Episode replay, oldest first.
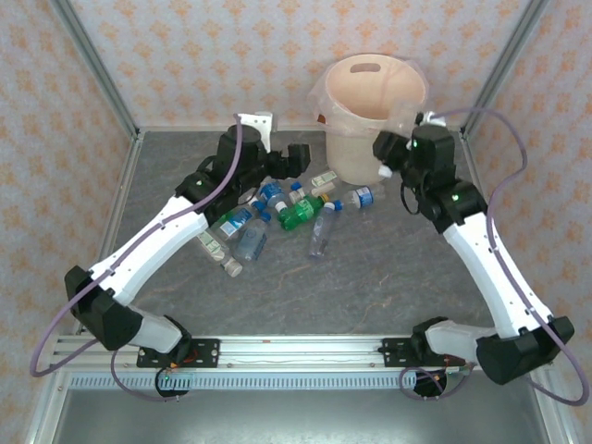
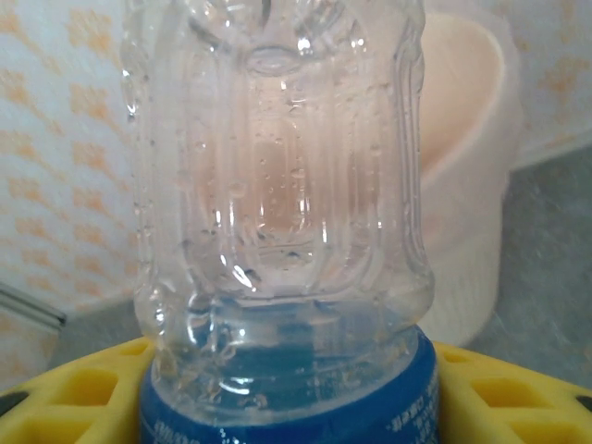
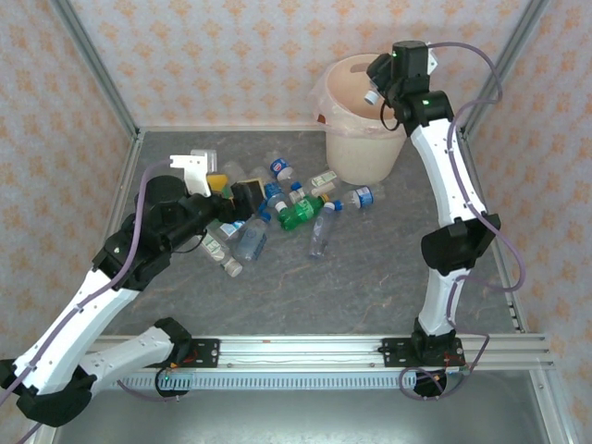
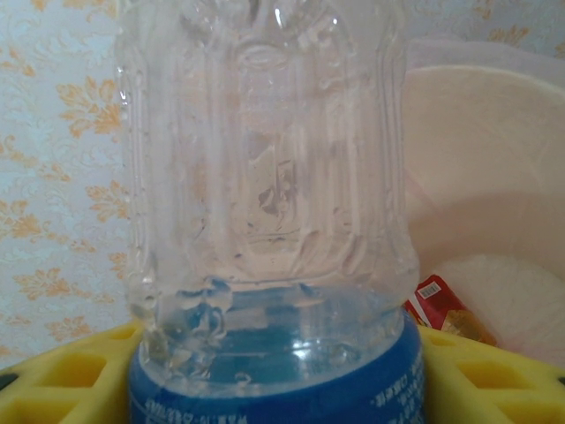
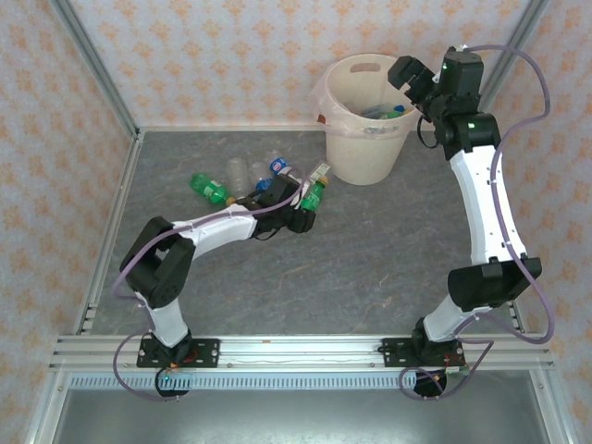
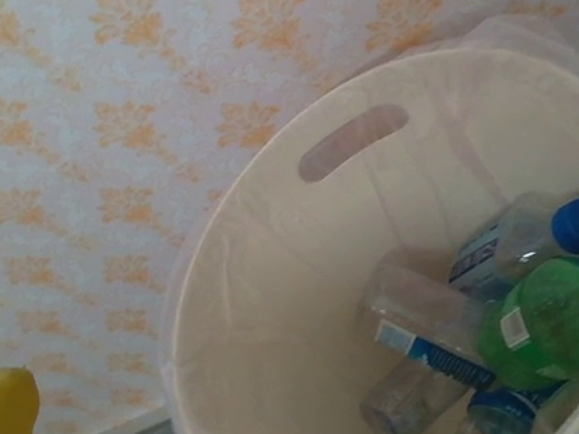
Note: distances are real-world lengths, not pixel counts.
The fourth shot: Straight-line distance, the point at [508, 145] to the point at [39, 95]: 13 in.
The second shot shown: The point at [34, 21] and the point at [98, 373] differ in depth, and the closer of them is the point at [98, 373].
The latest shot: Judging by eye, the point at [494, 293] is 16 in from the camera.
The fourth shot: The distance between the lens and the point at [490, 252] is 16 in.
